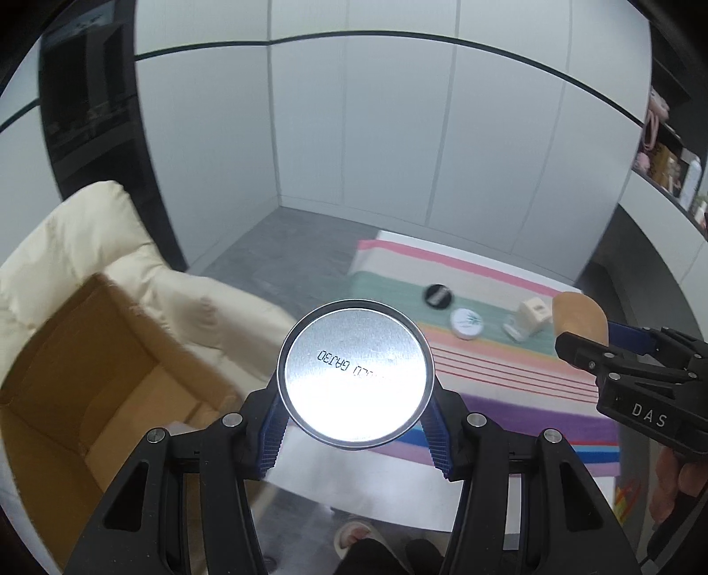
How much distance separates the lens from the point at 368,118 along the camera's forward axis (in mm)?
1048

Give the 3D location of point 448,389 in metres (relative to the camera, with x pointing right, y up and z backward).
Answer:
(0.136, -0.128, -0.353)

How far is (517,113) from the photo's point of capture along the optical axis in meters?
0.761

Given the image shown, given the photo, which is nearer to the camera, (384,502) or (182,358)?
(182,358)

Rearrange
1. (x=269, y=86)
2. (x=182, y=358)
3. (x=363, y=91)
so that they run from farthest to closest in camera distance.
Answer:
(x=269, y=86) > (x=363, y=91) > (x=182, y=358)

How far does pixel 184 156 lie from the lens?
83.0cm

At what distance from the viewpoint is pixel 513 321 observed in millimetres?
423

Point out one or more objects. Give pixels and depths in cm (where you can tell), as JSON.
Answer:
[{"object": "white tin", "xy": [467, 323], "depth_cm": 41.4}, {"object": "box", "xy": [111, 354]}, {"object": "cream padded chair", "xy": [89, 239]}, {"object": "can", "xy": [355, 374], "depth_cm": 9.0}]

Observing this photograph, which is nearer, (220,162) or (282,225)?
(220,162)

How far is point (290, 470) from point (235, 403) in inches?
6.75

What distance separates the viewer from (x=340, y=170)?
1.302 metres

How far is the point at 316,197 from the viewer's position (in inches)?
58.24

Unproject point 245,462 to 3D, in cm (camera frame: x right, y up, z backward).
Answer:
(-2.9, -4.5, -6.1)

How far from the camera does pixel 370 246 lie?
1.893 feet

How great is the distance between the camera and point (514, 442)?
0.211ft

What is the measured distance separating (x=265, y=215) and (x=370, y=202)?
0.629 meters

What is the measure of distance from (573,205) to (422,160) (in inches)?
29.75

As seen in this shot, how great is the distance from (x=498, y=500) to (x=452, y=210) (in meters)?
1.346
